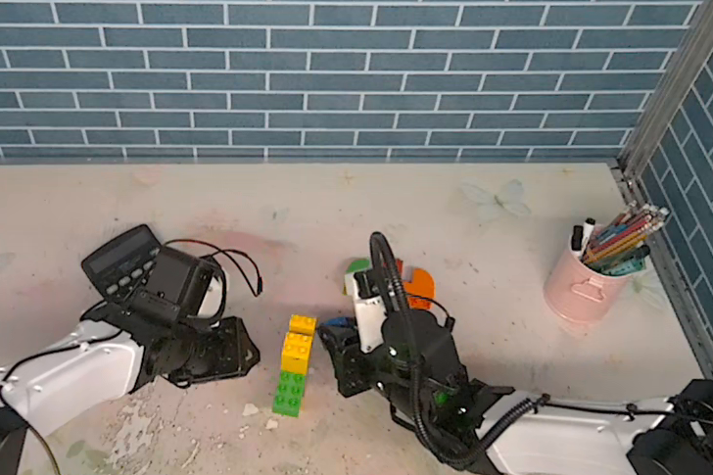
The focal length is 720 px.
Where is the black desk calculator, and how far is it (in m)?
(104, 269), 1.058 m
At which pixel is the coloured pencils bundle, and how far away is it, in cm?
(616, 247), 97.0 cm
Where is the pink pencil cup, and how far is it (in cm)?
(582, 293), 98.3 cm
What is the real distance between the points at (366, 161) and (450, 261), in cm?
25.3
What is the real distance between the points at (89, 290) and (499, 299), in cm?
60.3
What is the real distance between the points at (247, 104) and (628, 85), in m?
0.614
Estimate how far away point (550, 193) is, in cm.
122.2
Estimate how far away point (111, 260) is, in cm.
106.5
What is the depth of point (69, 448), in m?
0.916
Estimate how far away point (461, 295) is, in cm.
106.5
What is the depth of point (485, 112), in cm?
119.6
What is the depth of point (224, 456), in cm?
90.7
